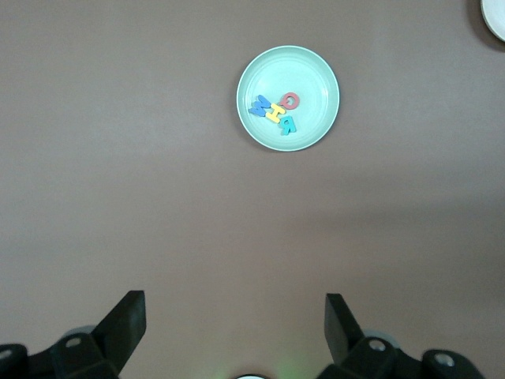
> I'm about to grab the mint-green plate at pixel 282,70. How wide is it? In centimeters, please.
19.8cm
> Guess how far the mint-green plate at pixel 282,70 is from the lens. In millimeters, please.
601mm
